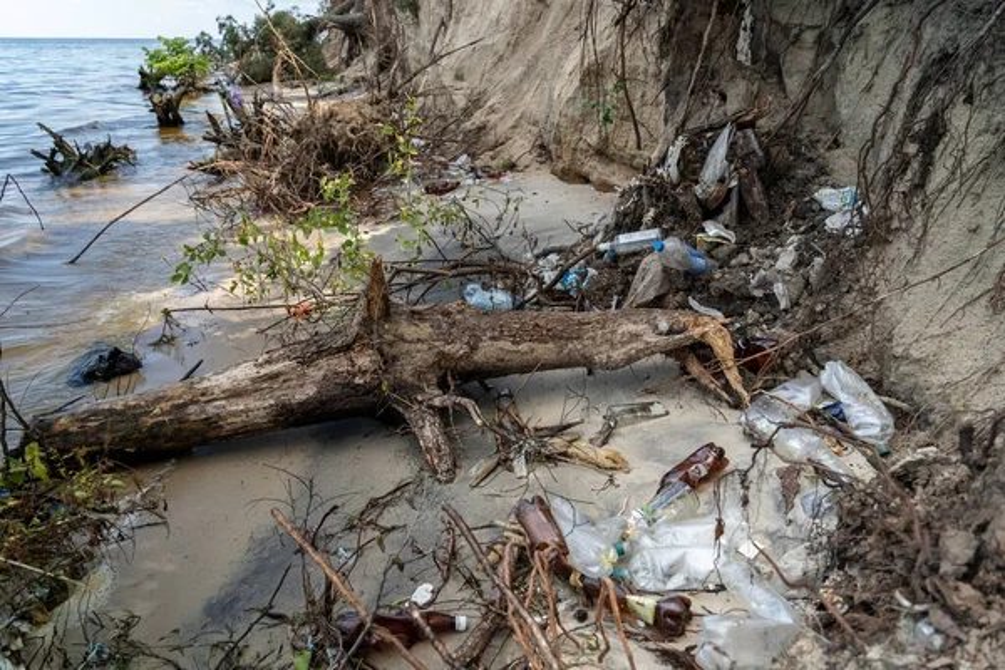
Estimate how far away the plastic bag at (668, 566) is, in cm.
224.6
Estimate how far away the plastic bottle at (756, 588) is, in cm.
206.4
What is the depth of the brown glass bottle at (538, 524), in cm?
241.6
